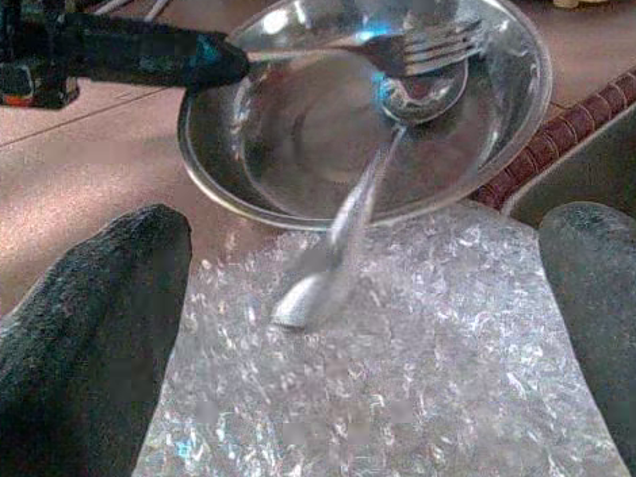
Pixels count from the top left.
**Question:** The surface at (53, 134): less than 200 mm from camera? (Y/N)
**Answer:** N.

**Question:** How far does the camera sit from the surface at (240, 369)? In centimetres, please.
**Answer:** Approximately 16.7 cm.

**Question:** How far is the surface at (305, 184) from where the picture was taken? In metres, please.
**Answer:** 0.243 m from the camera.

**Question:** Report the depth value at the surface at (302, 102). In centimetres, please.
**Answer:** The surface at (302, 102) sits about 27.5 cm away.

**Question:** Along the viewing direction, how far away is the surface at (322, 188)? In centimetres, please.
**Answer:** Close to 23.9 cm.

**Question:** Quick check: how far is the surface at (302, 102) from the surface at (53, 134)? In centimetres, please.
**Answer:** Roughly 15.2 cm in a straight line.

